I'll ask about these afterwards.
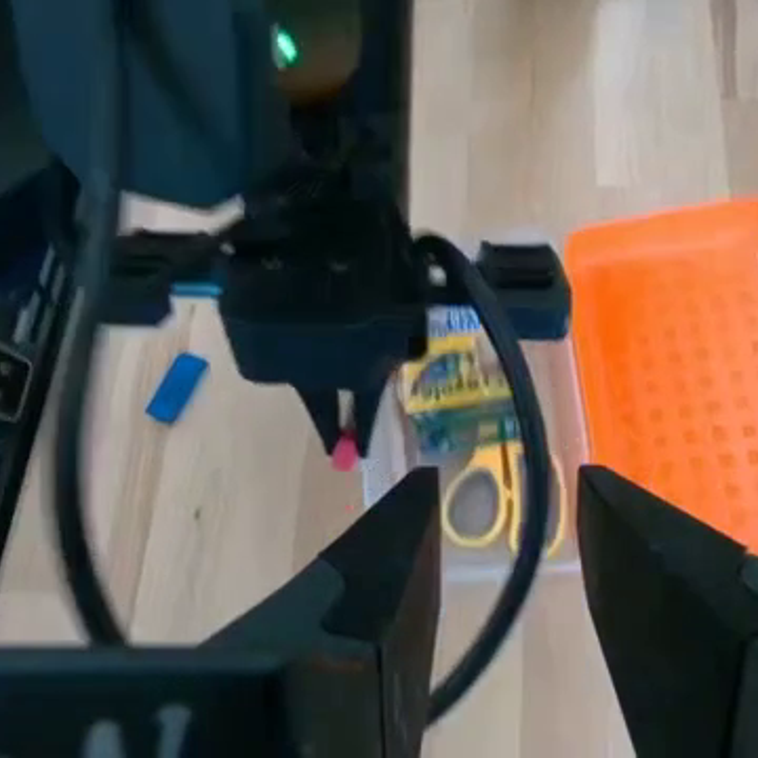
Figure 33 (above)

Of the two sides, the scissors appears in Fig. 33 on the right.
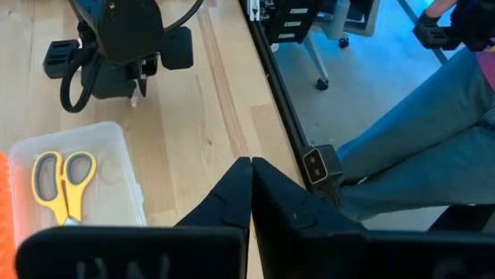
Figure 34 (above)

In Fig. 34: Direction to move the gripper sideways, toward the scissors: left.
